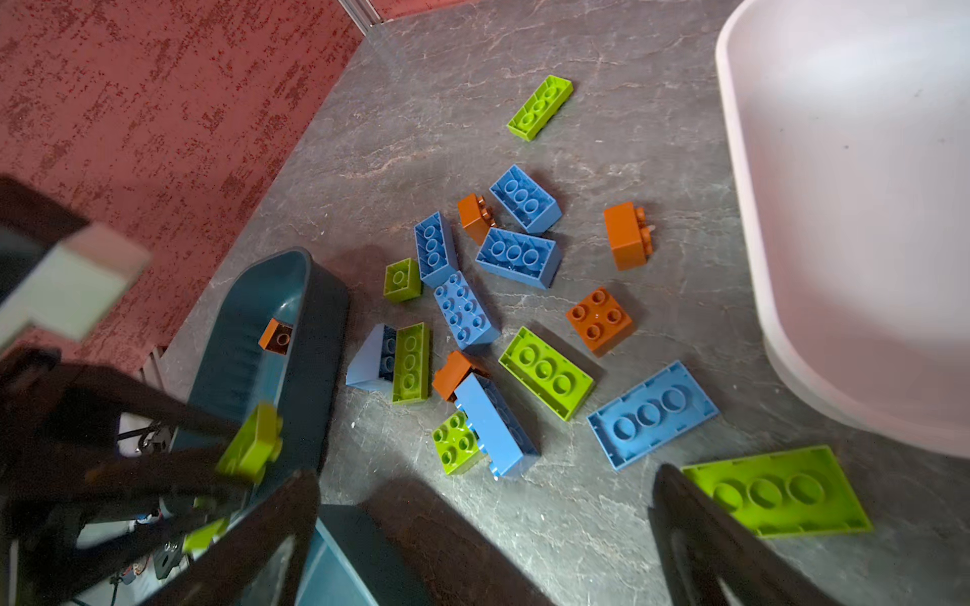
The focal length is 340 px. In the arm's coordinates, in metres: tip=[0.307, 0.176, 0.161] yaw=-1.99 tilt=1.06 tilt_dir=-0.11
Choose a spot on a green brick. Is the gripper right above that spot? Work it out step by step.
Green brick: pixel (786, 493)
Going straight down, the gripper lands at: (594, 492)
Offset right in the image ≈ 0.092 m
Offset up in the image ≈ -0.002 m
Image right, in the arm's axes = (cos(yaw), sin(yaw)) = (cos(-1.99), sin(-1.99)) = (-0.407, -0.913)
Image up, in the arm's axes = (-sin(yaw), cos(yaw)) = (0.913, -0.407)
Move = offset right × image right + offset up × image up = 0.092 × (-0.407, -0.913) + (-0.002) × (0.913, -0.407) = (-0.039, -0.083) m
New position = tip + move = (0.307, 0.176) + (-0.039, -0.083) = (0.268, 0.093) m
Distance to move = √((-0.039)² + (-0.083)²) = 0.092 m
Lined up (within 0.02 m)? 0.092 ≥ 0.02, so no
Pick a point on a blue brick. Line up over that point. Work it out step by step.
Blue brick: pixel (665, 407)
Going straight down, the gripper lands at: (594, 492)
Offset right in the image ≈ 0.050 m
Offset up in the image ≈ 0.040 m
Image right, in the arm's axes = (cos(yaw), sin(yaw)) = (cos(-1.99), sin(-1.99)) = (-0.407, -0.913)
Image up, in the arm's axes = (-sin(yaw), cos(yaw)) = (0.913, -0.407)
Move = offset right × image right + offset up × image up = 0.050 × (-0.407, -0.913) + 0.040 × (0.913, -0.407) = (0.016, -0.062) m
New position = tip + move = (0.307, 0.176) + (0.016, -0.062) = (0.323, 0.114) m
Distance to move = √(0.016² + (-0.062)²) = 0.064 m
Lined up already (within 0.02 m)? 0.064 ≥ 0.02, so no
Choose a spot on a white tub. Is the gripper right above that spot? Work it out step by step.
White tub: pixel (843, 77)
Going straight down, the gripper lands at: (594, 492)
Offset right in the image ≈ 0.199 m
Offset up in the image ≈ 0.215 m
Image right, in the arm's axes = (cos(yaw), sin(yaw)) = (cos(-1.99), sin(-1.99)) = (-0.407, -0.913)
Image up, in the arm's axes = (-sin(yaw), cos(yaw)) = (0.913, -0.407)
Move = offset right × image right + offset up × image up = 0.199 × (-0.407, -0.913) + 0.215 × (0.913, -0.407) = (0.115, -0.269) m
New position = tip + move = (0.307, 0.176) + (0.115, -0.269) = (0.422, -0.093) m
Distance to move = √(0.115² + (-0.269)²) = 0.293 m
Lined up (within 0.02 m)? 0.293 ≥ 0.02, so no
